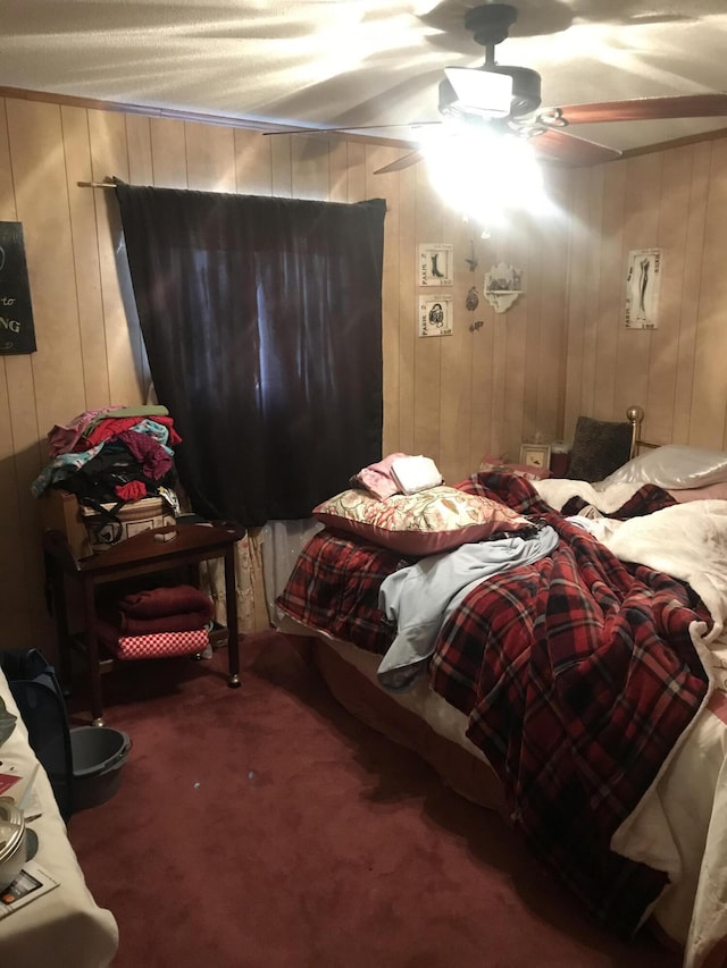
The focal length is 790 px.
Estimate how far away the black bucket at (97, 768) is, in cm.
259.8
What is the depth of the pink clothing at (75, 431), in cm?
303.4
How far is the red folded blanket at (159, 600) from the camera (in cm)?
305.9
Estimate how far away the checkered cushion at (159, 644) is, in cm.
300.2
